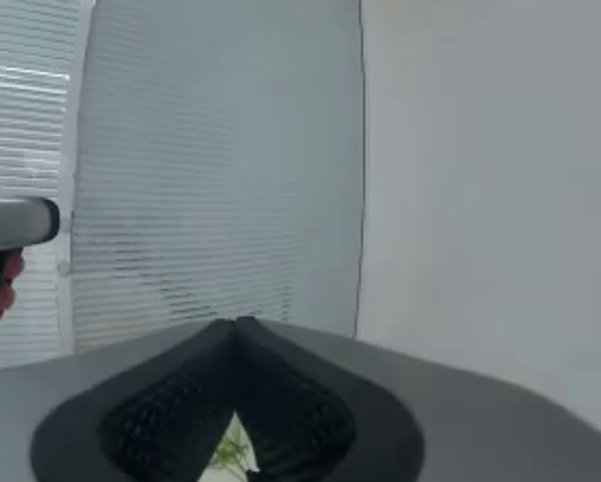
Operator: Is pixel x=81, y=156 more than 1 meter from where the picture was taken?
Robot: no
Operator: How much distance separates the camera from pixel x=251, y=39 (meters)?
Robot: The depth is 0.891 meters.
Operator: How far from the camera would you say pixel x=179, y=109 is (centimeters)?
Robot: Roughly 78.4 centimeters from the viewpoint.
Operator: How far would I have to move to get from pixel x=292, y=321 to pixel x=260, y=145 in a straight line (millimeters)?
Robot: That's roughly 651 millimeters.
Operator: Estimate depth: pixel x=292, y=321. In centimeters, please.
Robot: Roughly 122.1 centimeters from the viewpoint.
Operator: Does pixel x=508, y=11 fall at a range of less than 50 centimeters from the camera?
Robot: no
